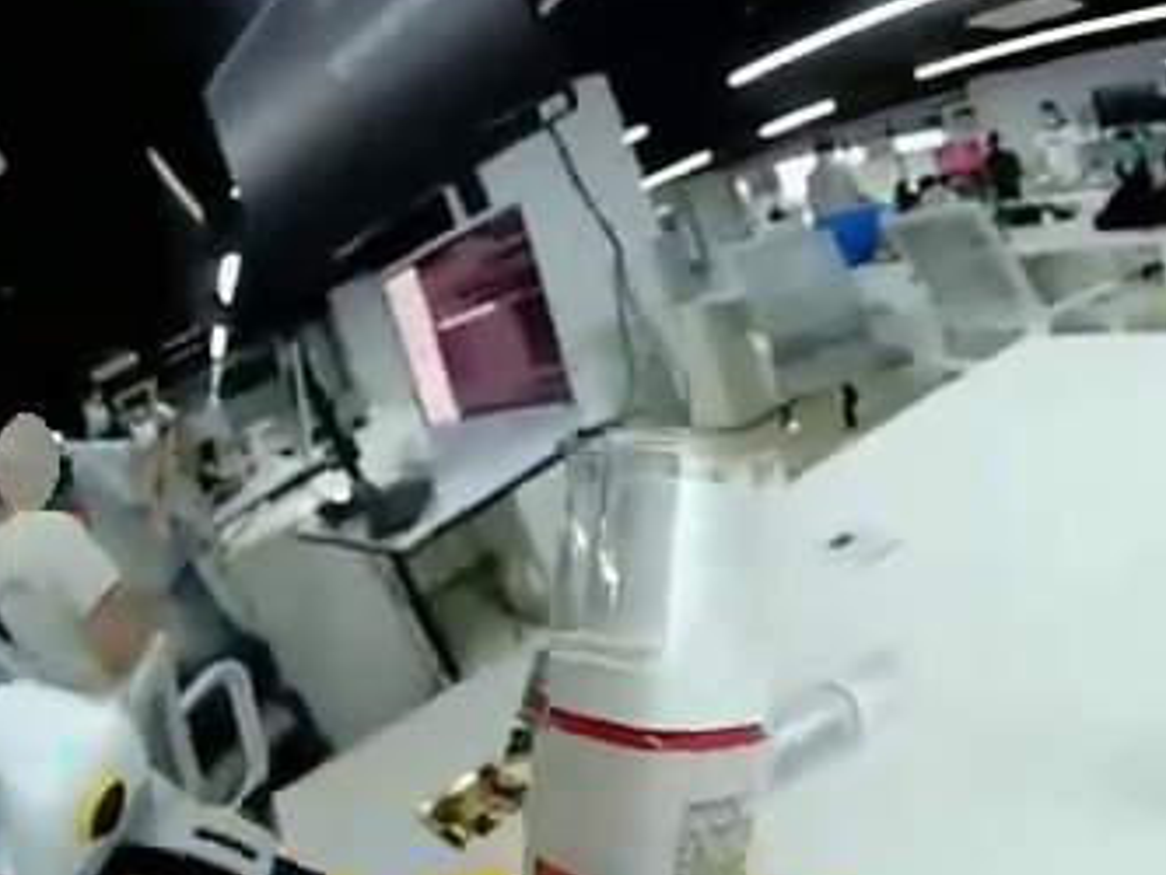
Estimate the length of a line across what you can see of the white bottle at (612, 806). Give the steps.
Real size ≈ 3.1 cm
Edges: (527, 794), (752, 826)
Apparent size = √((752 − 527)² + (826 − 794)²) = 227 px
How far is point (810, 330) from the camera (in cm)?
265.2
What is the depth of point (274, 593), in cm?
169.4
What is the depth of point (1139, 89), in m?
3.31
